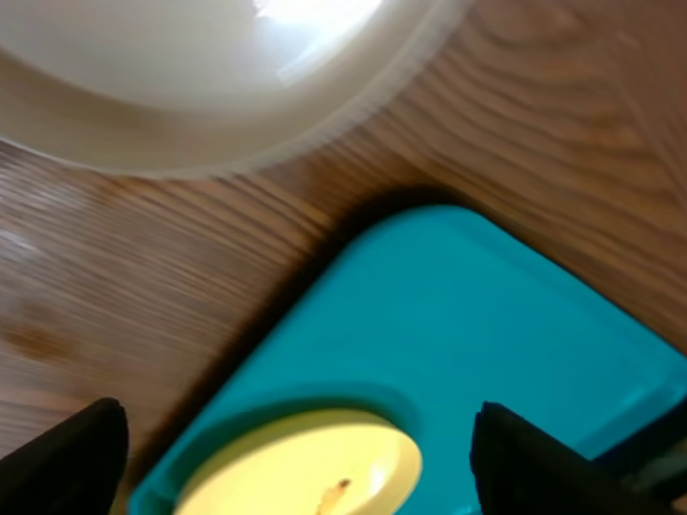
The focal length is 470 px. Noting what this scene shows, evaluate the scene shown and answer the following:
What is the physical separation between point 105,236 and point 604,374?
393 mm

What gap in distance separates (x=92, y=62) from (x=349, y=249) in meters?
0.130

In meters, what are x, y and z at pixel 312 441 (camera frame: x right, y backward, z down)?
(-0.021, -0.305, 0.121)

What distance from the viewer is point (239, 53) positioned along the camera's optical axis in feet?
0.505

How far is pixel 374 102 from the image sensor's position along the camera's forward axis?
183mm

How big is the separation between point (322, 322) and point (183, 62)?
149 millimetres

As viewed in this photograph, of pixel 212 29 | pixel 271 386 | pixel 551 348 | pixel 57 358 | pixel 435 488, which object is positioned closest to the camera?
pixel 212 29

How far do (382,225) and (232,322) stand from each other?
90 mm

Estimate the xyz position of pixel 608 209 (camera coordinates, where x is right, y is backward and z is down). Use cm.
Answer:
(14.6, -27.0, -2.7)

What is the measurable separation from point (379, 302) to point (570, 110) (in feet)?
0.420

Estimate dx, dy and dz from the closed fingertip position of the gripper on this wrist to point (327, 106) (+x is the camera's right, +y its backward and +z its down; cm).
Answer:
(0.3, -7.8, -9.0)

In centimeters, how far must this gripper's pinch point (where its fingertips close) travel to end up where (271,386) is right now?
18.6

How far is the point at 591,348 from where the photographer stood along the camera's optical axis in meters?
0.365

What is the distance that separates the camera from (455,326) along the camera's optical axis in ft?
0.956

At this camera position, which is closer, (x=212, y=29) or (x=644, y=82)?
(x=212, y=29)

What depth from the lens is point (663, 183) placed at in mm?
271

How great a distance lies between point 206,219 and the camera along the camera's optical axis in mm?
191

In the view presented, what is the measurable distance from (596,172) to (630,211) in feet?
0.155

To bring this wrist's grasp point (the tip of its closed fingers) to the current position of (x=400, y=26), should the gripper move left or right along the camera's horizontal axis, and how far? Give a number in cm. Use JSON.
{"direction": "right", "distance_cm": 2.9}

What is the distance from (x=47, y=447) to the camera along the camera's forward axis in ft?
0.218

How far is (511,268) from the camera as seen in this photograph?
0.895 feet

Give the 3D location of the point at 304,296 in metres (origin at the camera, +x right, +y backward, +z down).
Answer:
(-0.020, -0.234, 0.020)

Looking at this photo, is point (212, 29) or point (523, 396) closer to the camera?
point (212, 29)

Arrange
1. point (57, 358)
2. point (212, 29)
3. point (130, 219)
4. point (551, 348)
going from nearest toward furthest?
1. point (212, 29)
2. point (130, 219)
3. point (57, 358)
4. point (551, 348)

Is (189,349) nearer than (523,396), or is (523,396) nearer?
(189,349)

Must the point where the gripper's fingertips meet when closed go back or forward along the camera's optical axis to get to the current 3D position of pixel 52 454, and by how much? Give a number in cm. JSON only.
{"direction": "back", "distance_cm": 2.9}

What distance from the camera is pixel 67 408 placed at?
0.235 meters
